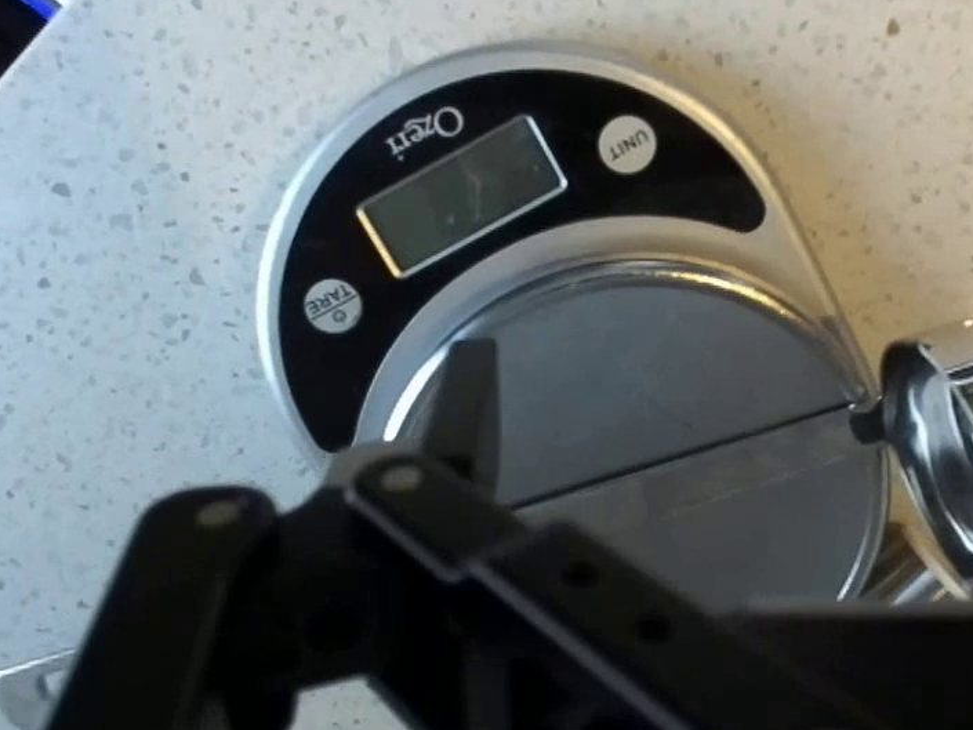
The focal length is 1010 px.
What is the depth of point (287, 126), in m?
0.281
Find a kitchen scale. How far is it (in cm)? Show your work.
Pixel: (534, 206)
Opposite edges: (285, 194), (867, 403)
Size in the image = sqrt((867 - 285)^2 + (403 - 194)^2) = 618 px
Physical size ≈ 16.5 cm
Depth = focal length * physical size / size in the image = 1010 * 16.5 / 618 = 27.0 cm
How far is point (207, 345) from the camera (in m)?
0.297
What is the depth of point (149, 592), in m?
0.096
